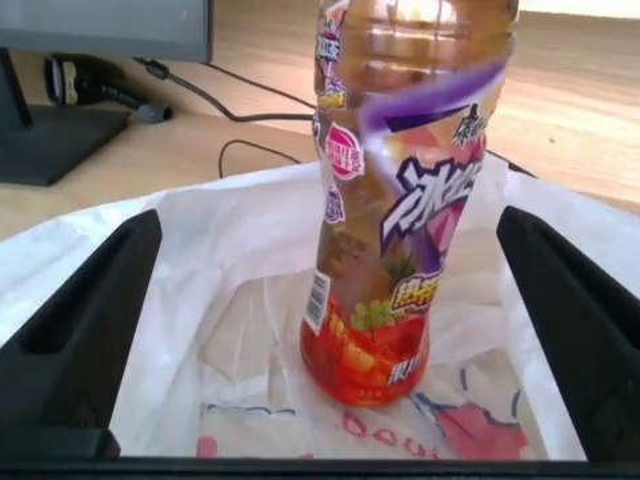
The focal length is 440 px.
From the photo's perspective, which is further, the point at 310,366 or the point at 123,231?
the point at 310,366

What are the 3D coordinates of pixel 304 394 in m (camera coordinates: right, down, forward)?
(-0.008, 0.076, 0.214)

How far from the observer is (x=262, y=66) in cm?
48.4

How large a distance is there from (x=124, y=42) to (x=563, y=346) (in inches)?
15.62

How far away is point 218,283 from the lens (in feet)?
0.776

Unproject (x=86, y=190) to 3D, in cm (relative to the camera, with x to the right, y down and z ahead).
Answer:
(-20.7, -4.4, 37.3)

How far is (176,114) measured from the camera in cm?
53.6

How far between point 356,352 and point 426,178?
0.087 m

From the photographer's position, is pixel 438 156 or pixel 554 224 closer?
pixel 438 156

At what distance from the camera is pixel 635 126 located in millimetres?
381

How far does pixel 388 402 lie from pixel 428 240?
0.294ft

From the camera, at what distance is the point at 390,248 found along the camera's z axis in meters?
0.164

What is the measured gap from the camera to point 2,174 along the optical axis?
371 millimetres

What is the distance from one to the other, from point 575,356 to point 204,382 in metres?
0.169

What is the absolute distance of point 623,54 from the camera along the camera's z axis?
0.358 metres

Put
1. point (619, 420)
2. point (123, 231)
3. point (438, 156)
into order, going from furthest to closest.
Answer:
point (438, 156), point (123, 231), point (619, 420)

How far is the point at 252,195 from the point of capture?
222mm

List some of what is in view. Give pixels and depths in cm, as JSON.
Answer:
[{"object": "bag", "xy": [210, 332], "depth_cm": 23.2}, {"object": "bottle", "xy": [411, 200], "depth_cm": 15.0}]
